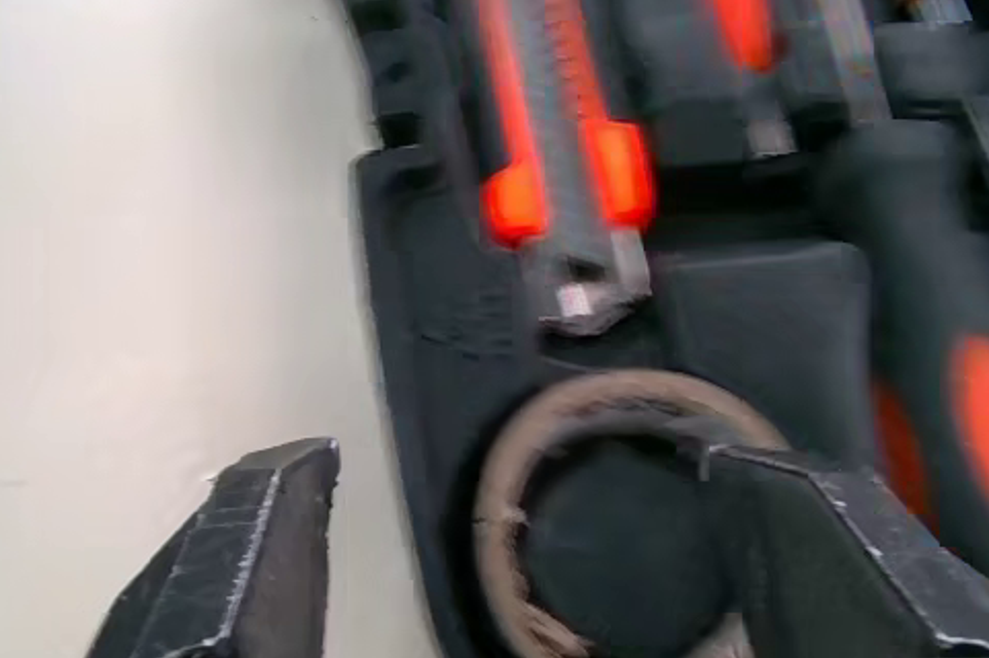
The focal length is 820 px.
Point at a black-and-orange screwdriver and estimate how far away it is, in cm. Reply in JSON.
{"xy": [564, 159], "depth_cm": 14.3}
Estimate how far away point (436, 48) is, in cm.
15.0
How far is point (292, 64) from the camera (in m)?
0.172
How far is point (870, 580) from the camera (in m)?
0.069
